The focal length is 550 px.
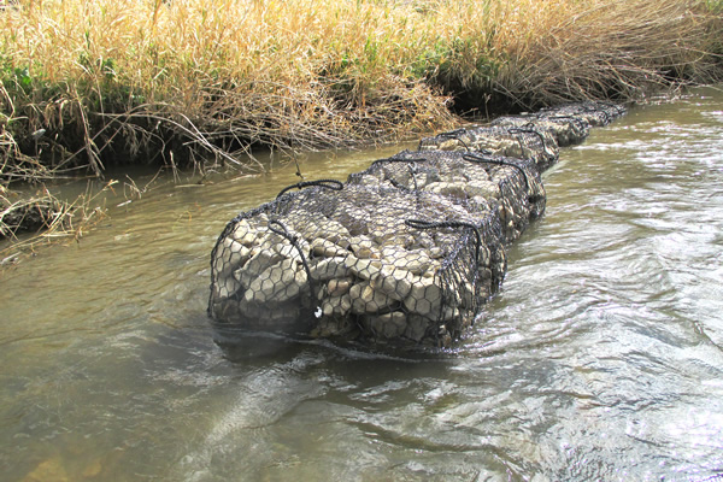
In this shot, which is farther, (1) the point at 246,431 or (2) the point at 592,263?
(2) the point at 592,263

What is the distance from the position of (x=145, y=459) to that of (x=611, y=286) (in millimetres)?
2587

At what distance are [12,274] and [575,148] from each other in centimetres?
630

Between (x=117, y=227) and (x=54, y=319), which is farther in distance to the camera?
(x=117, y=227)

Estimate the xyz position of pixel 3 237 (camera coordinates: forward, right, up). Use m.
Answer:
(4.32, -2.80, 0.02)

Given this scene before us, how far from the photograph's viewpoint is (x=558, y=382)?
2.35m

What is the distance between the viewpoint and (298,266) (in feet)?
8.94

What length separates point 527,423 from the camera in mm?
2109

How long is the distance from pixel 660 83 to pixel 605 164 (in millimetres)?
5056

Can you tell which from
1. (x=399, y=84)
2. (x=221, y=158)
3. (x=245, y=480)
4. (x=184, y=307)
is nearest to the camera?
(x=245, y=480)

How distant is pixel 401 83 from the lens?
7.82m

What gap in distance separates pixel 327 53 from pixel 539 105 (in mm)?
4781

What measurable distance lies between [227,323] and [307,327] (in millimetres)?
454

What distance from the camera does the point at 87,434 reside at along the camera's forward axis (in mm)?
2098

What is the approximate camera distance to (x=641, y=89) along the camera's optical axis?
10.1 metres

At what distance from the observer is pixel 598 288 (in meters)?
3.17

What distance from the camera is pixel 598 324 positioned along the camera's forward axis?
2.78 meters

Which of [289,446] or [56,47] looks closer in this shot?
[289,446]

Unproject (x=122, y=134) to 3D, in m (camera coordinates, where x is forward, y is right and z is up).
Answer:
(6.07, -2.63, 1.17)

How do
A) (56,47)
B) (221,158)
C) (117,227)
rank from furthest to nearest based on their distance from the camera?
(221,158)
(56,47)
(117,227)

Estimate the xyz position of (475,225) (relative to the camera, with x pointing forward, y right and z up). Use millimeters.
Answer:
(3031, 624, 83)

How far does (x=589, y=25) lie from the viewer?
9164 mm

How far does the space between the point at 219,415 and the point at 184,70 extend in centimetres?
451
